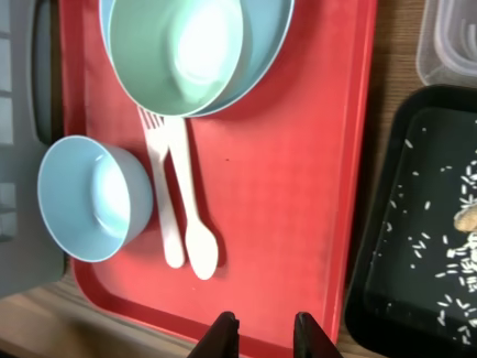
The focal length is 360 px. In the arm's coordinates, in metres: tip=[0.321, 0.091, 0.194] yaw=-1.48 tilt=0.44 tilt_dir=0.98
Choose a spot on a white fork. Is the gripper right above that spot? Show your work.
White fork: at (174, 237)
Going straight down, the gripper lands at: (352, 208)
Offset right in the picture ≈ -0.168 m
Offset up in the picture ≈ -0.043 m
Picture right, in the arm's axes = (cos(yaw), sin(yaw)) = (cos(-1.48), sin(-1.48)) = (0.091, -0.996)
Picture up, in the arm's axes = (-sin(yaw), cos(yaw)) = (0.996, 0.091)
Move = offset right * picture right + offset up * picture up = -0.168 * (0.091, -0.996) + (-0.043) * (0.996, 0.091) = (-0.058, 0.163) m
Goal = tip + move = (0.321, 0.091) + (-0.058, 0.163) = (0.263, 0.254) m
Distance to move = sqrt((-0.058)^2 + 0.163^2) = 0.173 m
Lined up (within 0.02 m)? 0.173 >= 0.02, so no
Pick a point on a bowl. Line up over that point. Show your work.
Bowl: at (96, 196)
Going straight down, the gripper lands at: (352, 208)
Offset right in the picture ≈ -0.272 m
Offset up in the picture ≈ -0.010 m, after correcting for the viewing angle (in raw pixels, the point is above the landing spot)
Picture right, in the arm's axes = (cos(yaw), sin(yaw)) = (cos(-1.48), sin(-1.48)) = (0.091, -0.996)
Picture up, in the arm's axes = (-sin(yaw), cos(yaw)) = (0.996, 0.091)
Move = offset right * picture right + offset up * picture up = -0.272 * (0.091, -0.996) + (-0.010) * (0.996, 0.091) = (-0.035, 0.270) m
Goal = tip + move = (0.321, 0.091) + (-0.035, 0.270) = (0.286, 0.361) m
Distance to move = sqrt((-0.035)^2 + 0.270^2) = 0.272 m
Lined up to begin with (within 0.02 m)? 0.272 >= 0.02, so no
